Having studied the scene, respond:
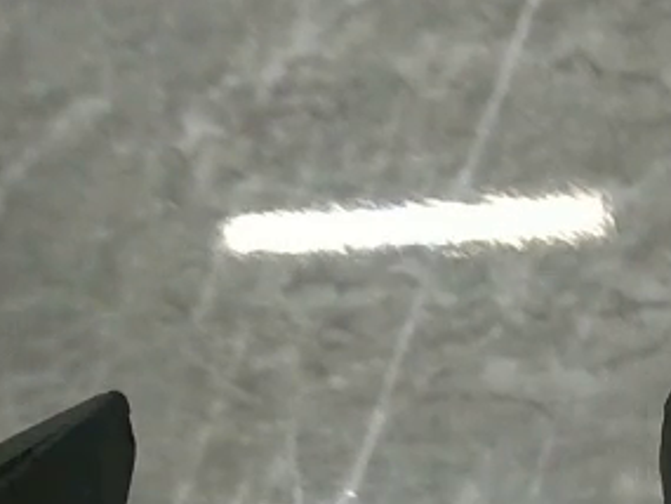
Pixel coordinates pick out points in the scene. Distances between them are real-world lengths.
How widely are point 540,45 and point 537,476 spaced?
7.05 inches

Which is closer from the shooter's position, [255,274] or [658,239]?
[658,239]

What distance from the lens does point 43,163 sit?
0.509 m

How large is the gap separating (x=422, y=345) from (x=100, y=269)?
182mm

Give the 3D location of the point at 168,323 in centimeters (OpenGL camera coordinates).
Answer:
(-8.1, -3.6, -46.2)

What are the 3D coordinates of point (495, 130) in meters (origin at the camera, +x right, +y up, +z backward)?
(0.068, 0.051, -0.392)

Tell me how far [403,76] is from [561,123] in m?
0.076

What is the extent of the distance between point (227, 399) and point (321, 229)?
3.67 inches

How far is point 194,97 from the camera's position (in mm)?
466

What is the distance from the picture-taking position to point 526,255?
0.380m

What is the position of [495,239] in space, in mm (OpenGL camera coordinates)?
(68, 5, -387)

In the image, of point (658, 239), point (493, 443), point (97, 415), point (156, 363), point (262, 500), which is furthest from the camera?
point (156, 363)

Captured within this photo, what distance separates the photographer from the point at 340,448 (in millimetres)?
413

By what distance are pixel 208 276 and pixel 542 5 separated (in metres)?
0.199

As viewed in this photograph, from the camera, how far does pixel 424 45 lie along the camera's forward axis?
41.0cm

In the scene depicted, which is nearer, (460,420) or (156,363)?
(460,420)

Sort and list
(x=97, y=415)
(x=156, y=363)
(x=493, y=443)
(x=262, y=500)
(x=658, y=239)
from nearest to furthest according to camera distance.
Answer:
(x=97, y=415) → (x=658, y=239) → (x=493, y=443) → (x=262, y=500) → (x=156, y=363)

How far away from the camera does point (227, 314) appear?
0.447 metres

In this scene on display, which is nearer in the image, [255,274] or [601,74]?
[601,74]

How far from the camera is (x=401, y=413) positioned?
40.0 cm

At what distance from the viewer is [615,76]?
1.212ft

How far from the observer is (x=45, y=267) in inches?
19.80

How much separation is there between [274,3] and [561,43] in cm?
14.3
